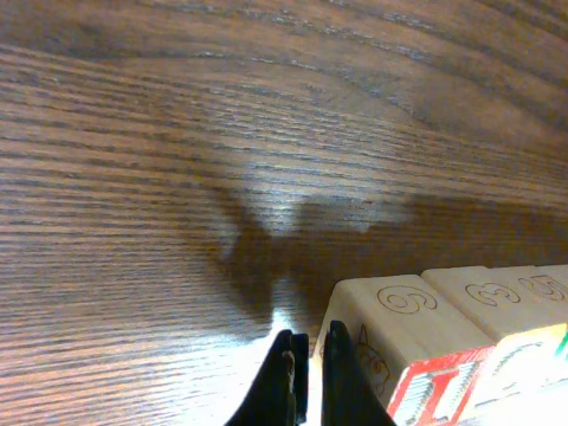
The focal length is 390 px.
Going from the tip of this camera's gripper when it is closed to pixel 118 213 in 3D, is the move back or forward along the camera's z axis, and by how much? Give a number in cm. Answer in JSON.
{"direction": "back", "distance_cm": 2.3}

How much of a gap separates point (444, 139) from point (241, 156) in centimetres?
5.2

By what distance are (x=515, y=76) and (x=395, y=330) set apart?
2.78 inches

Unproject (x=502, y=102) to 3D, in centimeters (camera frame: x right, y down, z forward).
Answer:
(5.7, -2.9, 9.7)

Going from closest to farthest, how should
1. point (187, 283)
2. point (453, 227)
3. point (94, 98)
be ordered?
point (94, 98), point (187, 283), point (453, 227)

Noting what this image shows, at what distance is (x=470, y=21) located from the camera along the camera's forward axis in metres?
0.083

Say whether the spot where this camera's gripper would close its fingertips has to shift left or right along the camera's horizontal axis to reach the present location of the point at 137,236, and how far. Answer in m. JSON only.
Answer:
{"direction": "left", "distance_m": 0.031}

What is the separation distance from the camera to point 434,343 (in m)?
0.085

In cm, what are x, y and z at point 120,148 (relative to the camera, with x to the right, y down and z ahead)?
(-2.8, -1.1, 6.7)

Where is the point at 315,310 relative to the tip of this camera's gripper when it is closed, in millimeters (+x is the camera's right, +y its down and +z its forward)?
(5, -7, 9)

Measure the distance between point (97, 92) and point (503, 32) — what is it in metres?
0.088

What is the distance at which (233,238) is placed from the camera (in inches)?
3.31

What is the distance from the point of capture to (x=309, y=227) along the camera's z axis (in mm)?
91

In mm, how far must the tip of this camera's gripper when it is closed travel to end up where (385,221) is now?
39

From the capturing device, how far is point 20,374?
0.259 feet

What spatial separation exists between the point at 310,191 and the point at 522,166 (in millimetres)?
71

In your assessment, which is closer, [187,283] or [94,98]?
[94,98]

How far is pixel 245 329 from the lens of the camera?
0.097 meters

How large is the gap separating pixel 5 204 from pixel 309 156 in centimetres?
5.5

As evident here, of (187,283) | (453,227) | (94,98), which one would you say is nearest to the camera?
(94,98)

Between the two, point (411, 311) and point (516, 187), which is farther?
point (516, 187)

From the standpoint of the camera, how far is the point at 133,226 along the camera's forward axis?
74 mm

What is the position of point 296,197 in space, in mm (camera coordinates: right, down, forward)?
(3, -3, 85)

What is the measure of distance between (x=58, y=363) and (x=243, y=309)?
40mm

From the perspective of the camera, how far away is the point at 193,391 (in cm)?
10.0

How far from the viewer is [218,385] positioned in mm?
103

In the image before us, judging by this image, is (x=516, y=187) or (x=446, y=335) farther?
(x=516, y=187)
